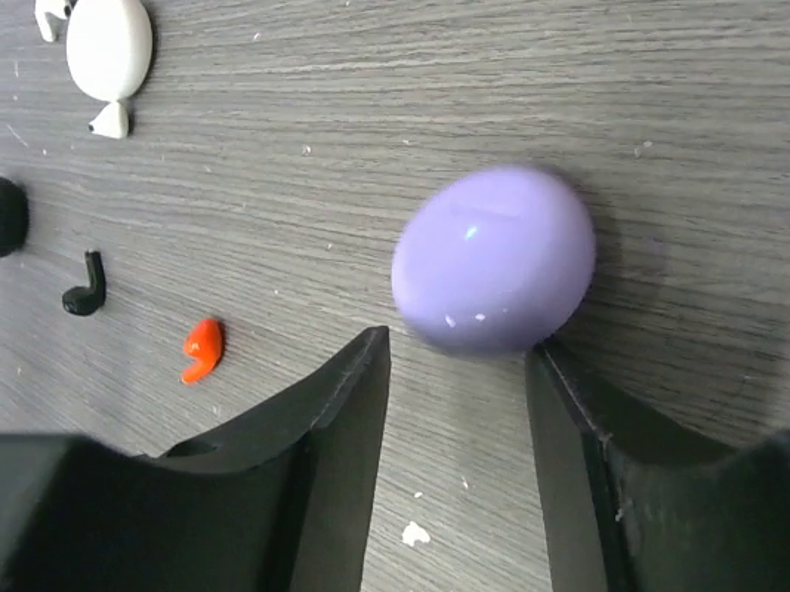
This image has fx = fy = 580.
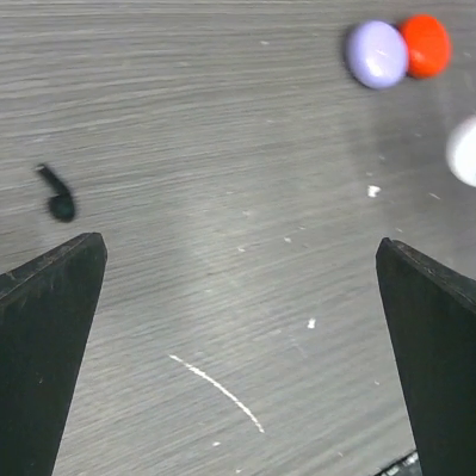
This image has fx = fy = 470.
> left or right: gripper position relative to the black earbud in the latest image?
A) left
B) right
B) right
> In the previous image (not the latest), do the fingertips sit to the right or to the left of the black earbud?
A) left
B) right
B) right
